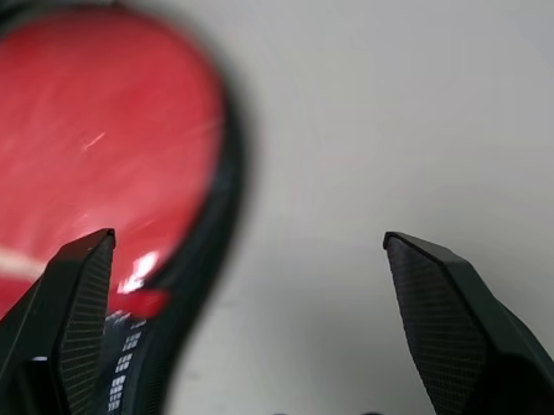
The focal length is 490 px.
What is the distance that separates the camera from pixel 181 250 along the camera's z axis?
24.6cm

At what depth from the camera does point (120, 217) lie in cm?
24.9

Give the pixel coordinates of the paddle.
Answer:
(73,131)

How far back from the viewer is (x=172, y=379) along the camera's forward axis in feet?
0.78

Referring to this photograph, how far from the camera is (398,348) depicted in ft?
0.78

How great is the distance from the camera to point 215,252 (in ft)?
0.84

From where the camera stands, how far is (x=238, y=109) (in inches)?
10.91

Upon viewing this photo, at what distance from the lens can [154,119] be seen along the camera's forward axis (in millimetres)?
266

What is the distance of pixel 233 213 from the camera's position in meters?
0.26
